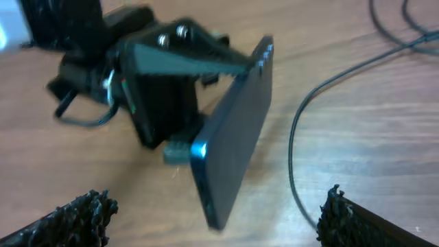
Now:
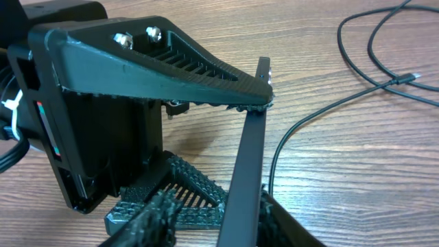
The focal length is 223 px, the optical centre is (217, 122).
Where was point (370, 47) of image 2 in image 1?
[406, 5]
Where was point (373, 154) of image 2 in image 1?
[392, 112]
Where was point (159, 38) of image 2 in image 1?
[185, 33]
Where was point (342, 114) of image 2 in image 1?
[365, 76]
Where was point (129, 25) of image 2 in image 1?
[167, 27]
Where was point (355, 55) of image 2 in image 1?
[387, 15]
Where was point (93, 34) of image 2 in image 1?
[149, 37]
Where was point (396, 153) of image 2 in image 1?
[416, 110]
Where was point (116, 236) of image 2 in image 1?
on the gripper
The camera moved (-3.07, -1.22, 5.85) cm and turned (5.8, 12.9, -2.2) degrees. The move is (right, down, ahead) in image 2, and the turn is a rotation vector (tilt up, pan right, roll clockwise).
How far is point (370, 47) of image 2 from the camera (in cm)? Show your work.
Match in image 1: (406, 5)
Lens distortion: small
With the camera's turn undone = (406, 5) rotated by (-5.8, -12.9, 2.2) degrees = (330, 51)
Shift in x = 330 - 370 = -40 px
Pixels from centre = 330 - 217 = 113 px
Depth = (focal length × move right - pixels from centre × move ahead) / shift = (223 × (-3.07) - 113 × 5.85) / (-40) = (-684.61 - 661.05) / (-40) = -1345.66 / (-40) = 33.6 cm
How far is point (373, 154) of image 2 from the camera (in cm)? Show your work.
Match in image 1: (392, 112)
Lens distortion: small
With the camera's turn undone = (392, 112) rotated by (-5.8, -12.9, 2.2) degrees = (322, 139)
Shift in x = 322 - 373 = -51 px
Pixels from centre = 322 - 217 = 105 px
Depth = (focal length × move right - pixels from centre × move ahead) / shift = (223 × (-3.07) - 105 × 5.85) / (-51) = (-684.61 - 614.25) / (-51) = -1298.86 / (-51) = 25.5 cm
